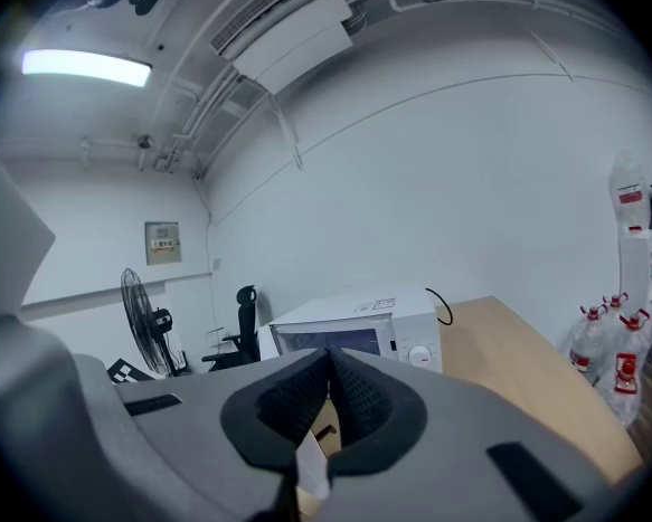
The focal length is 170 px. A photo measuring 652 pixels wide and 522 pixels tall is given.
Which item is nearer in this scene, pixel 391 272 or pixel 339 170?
pixel 391 272

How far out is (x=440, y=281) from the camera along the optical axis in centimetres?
96.4

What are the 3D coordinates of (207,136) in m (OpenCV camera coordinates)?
(-1.610, -1.692, 1.725)

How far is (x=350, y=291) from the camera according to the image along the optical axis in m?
1.284

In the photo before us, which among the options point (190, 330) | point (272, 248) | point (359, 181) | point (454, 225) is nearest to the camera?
point (454, 225)

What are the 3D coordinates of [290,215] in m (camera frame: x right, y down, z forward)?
(-0.331, -0.424, 1.520)

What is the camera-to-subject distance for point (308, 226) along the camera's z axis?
1432 mm

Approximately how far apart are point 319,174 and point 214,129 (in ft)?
5.800

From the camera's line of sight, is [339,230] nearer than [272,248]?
Yes

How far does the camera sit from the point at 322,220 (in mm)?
1359

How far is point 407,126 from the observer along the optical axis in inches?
37.56

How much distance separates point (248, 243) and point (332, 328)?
1768 mm

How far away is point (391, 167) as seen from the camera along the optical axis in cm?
105.1

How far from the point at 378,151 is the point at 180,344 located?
3080 mm

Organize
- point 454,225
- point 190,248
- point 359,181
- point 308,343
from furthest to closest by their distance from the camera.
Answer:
1. point 190,248
2. point 359,181
3. point 454,225
4. point 308,343

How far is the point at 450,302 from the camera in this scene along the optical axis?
0.930 meters

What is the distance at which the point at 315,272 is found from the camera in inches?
56.35

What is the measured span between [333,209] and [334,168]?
0.343 meters

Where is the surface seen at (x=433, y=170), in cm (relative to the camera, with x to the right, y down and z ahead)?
(69.7, -59.3, 91.9)

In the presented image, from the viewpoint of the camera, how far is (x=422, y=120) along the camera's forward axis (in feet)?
2.937

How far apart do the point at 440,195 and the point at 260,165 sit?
1.776m

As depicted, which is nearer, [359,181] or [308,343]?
[308,343]

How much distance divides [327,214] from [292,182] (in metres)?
0.501
